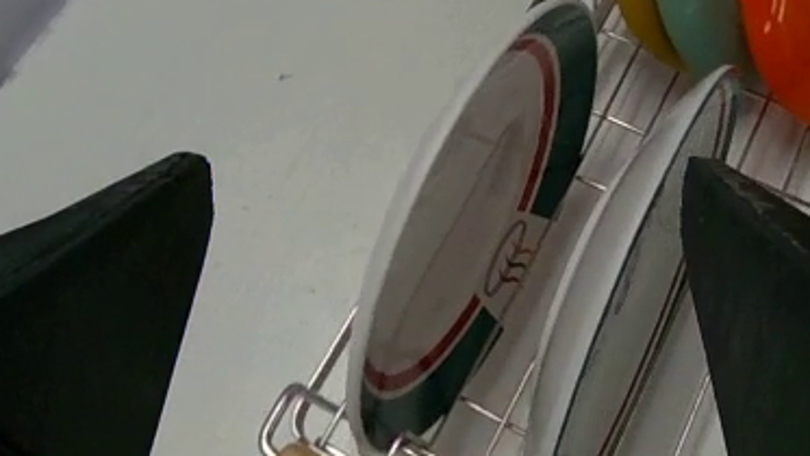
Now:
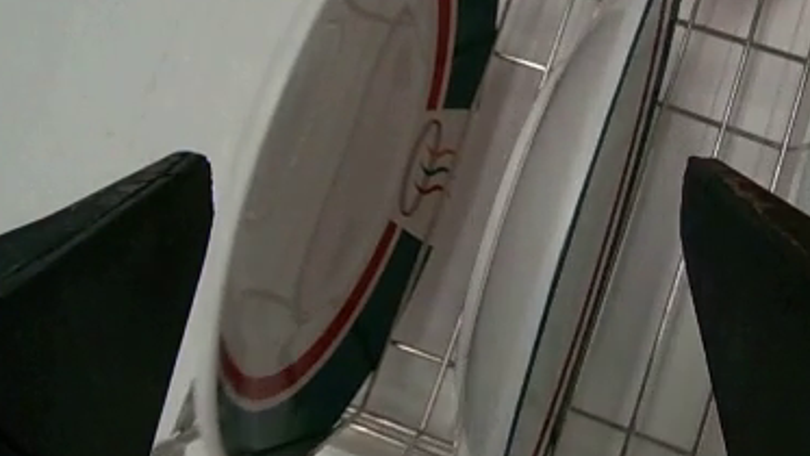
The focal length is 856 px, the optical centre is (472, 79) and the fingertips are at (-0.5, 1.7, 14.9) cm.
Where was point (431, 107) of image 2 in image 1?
[521, 209]
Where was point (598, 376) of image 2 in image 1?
out of view
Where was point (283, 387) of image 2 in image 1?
[387, 389]
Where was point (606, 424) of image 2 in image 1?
out of view
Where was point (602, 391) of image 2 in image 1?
out of view
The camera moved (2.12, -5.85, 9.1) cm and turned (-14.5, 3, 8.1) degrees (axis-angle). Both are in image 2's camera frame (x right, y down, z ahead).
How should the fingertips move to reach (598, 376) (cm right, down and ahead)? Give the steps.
In image 1: out of view, so can't triangulate
Depth ~ 37.0 cm
Right of the camera = (x - centre x) * depth / focal length = (598 - 472) * 37.0 / 856 = 5.4 cm
Down from the camera = (y - centre y) * depth / focal length = (376 - 79) * 37.0 / 856 = 12.8 cm
From the fingertips = (right, down, depth) - fingertips = (5.4, 12.8, 37.0) - (-0.5, 1.7, 14.9) = (5.9, 11.1, 22.1) cm
Would the fingertips close on that exact spot? no
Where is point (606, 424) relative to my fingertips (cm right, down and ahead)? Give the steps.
In image 1: out of view, so can't triangulate
Depth ~ 36.2 cm
Right of the camera = (x - centre x) * depth / focal length = (606 - 472) * 36.2 / 856 = 5.7 cm
Down from the camera = (y - centre y) * depth / focal length = (424 - 79) * 36.2 / 856 = 14.6 cm
From the fingertips = (right, down, depth) - fingertips = (5.7, 14.6, 36.2) - (-0.5, 1.7, 14.9) = (6.2, 12.9, 21.3) cm
Would the fingertips close on that exact spot? no
